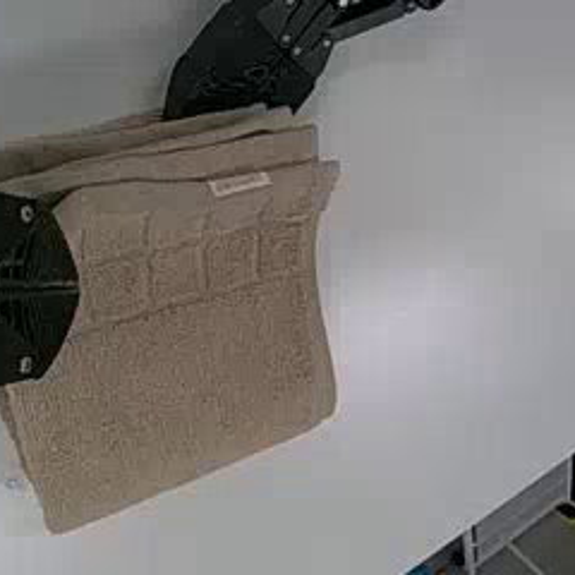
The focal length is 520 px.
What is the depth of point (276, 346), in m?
0.29
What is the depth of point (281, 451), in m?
0.36
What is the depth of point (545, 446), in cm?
51.2
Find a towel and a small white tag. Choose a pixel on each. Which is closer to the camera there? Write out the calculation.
Towel: pixel (185, 382), depth ≈ 26.9 cm
Small white tag: pixel (228, 185), depth ≈ 23.7 cm
Depths: 23.7 < 26.9
Closer: small white tag
